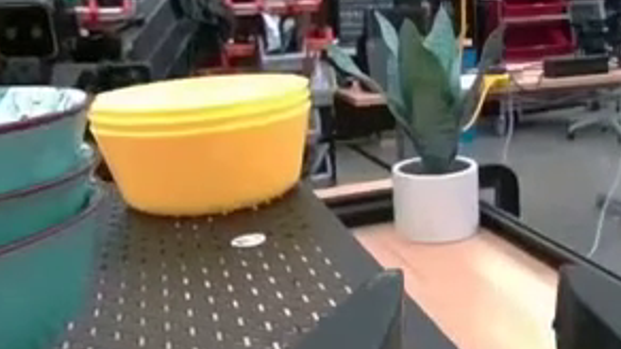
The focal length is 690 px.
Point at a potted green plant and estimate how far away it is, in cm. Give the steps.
Location: (434, 179)
Edge pixels: (387, 19), (471, 235)
Apparent size = sqrt((471 - 387)^2 + (235 - 19)^2) = 232 px
Real size: about 25.5 cm
Depth = focal length * real size / apparent size = 690 * 25.5 / 232 = 75.8 cm
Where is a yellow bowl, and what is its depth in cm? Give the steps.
Location: (188, 173)
Edge pixels: (113, 174), (303, 155)
Apparent size = sqrt((303 - 113)^2 + (174 - 155)^2) = 191 px
Real size: about 9.9 cm
Depth = focal length * real size / apparent size = 690 * 9.9 / 191 = 35.8 cm
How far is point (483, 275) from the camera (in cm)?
64.4
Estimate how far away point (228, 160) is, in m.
0.34
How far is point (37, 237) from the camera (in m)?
0.16
